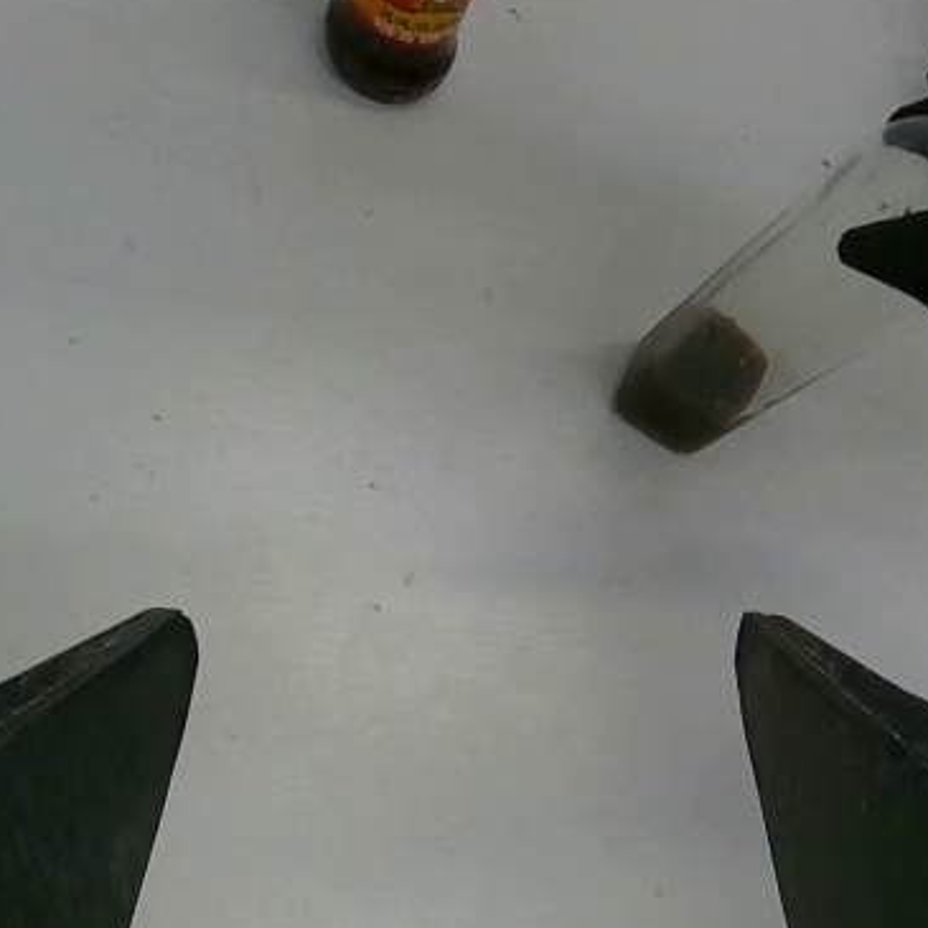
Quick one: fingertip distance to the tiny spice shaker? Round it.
Estimated at 39 cm.

